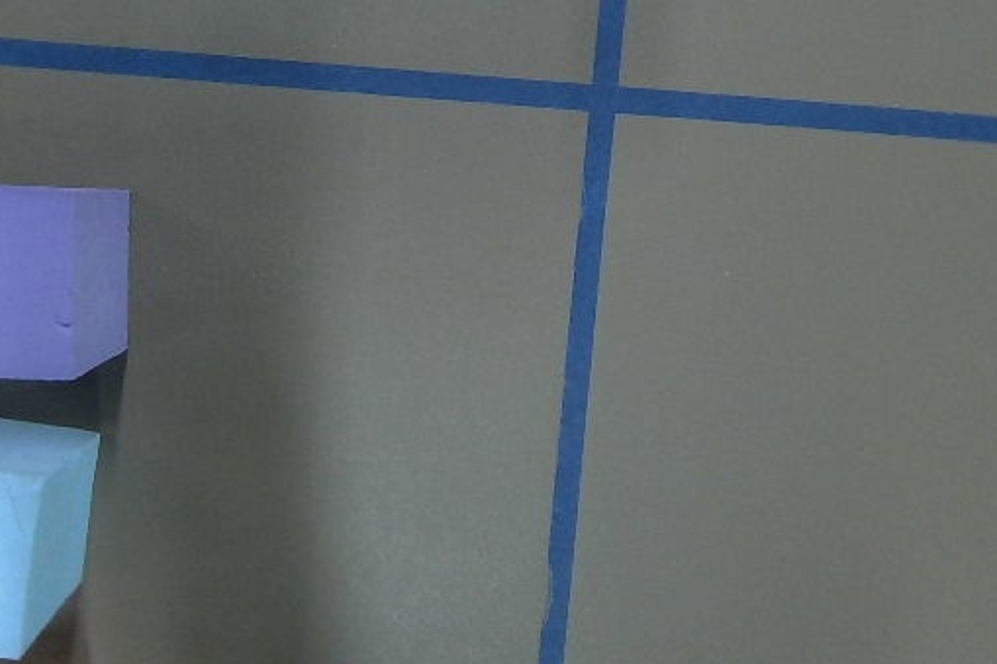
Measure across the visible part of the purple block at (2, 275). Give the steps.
True size ~ 5.9 cm
Opposite edges: (0, 376), (4, 186)
Size in the image = sqrt((4 - 0)**2 + (376 - 186)**2) = 190 px
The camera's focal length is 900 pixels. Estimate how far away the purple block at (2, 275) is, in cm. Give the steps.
Distance from the camera = focal length * true size / size in the image = 900 * 5.9 / 190 = 27.9 cm
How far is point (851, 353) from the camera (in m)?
0.35
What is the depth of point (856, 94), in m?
0.34
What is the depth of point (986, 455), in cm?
35.5
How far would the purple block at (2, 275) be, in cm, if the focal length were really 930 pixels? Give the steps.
Distance from the camera = focal length * true size / size in the image = 930 * 5.9 / 190 = 28.9 cm
